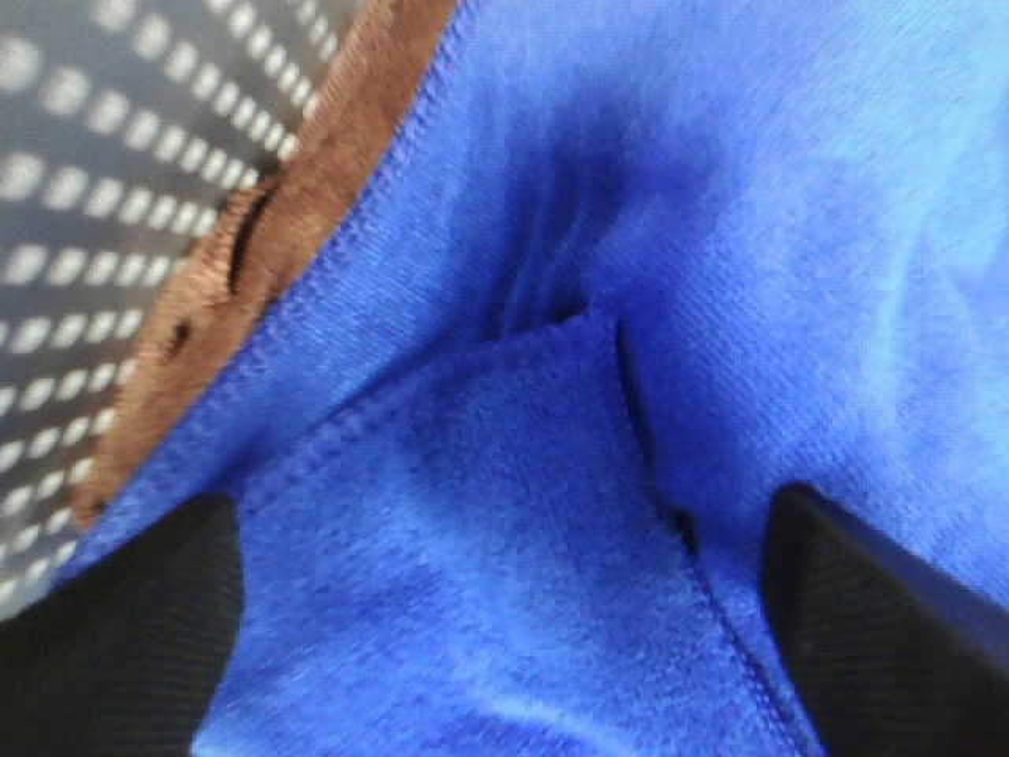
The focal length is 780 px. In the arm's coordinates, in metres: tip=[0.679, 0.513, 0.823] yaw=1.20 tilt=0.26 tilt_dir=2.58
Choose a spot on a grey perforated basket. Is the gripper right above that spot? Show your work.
Grey perforated basket: at (145, 106)
Going straight down, the gripper lands at: (498, 536)
Error right in the image ≈ -0.048 m
Error up in the image ≈ 0.063 m
Image right, in the arm's axes = (cos(yaw), sin(yaw)) = (cos(1.20), sin(1.20)) = (0.362, 0.932)
Image up, in the arm's axes = (-sin(yaw), cos(yaw)) = (-0.932, 0.362)
Move = error right × image right + error up × image up = -0.048 × (0.362, 0.932) + 0.063 × (-0.932, 0.362) = (-0.076, -0.022) m
Target = tip + move = (0.679, 0.513) + (-0.076, -0.022) = (0.603, 0.491) m
Length of the move = √((-0.076)² + (-0.022)²) = 0.079 m
Lined up (within 0.02 m)? 0.079 ≥ 0.02, so no
